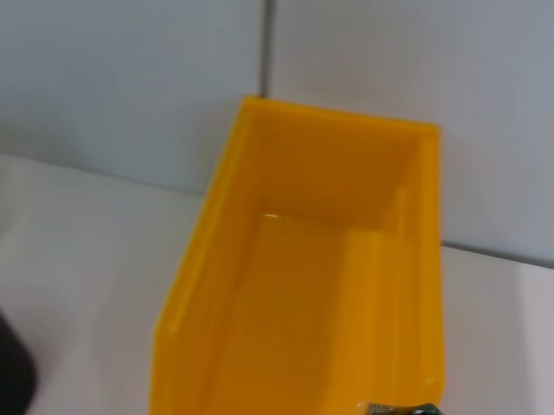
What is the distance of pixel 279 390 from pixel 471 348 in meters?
0.147

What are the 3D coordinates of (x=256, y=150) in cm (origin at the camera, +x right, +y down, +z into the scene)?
(-2.0, -4.3, 39.1)

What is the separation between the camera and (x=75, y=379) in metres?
0.361

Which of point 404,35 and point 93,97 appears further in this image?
point 93,97

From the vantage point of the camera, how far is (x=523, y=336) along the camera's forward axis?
40.0 centimetres

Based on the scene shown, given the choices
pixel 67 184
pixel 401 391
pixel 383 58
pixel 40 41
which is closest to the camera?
pixel 401 391

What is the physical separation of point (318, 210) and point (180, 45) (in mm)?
174

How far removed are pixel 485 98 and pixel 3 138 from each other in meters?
0.401

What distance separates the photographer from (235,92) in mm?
374

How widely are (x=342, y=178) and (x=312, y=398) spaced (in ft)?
0.531

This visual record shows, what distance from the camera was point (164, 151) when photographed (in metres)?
0.439

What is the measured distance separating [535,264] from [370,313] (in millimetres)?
158

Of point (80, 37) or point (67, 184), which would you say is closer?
point (80, 37)

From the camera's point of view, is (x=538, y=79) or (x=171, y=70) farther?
(x=171, y=70)

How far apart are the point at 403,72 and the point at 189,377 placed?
0.747ft

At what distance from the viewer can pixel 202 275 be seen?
29.1 cm

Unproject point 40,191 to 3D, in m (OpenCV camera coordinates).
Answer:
(-0.213, -0.015, 0.465)

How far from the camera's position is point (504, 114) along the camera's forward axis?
34.9 cm

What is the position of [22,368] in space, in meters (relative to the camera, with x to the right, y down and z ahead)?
(-0.158, 0.098, 0.322)

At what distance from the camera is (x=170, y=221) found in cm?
45.1

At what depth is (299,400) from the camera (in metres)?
0.356

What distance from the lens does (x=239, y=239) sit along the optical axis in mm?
384

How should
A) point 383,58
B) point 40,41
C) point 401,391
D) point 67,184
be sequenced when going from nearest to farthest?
point 401,391 → point 383,58 → point 40,41 → point 67,184
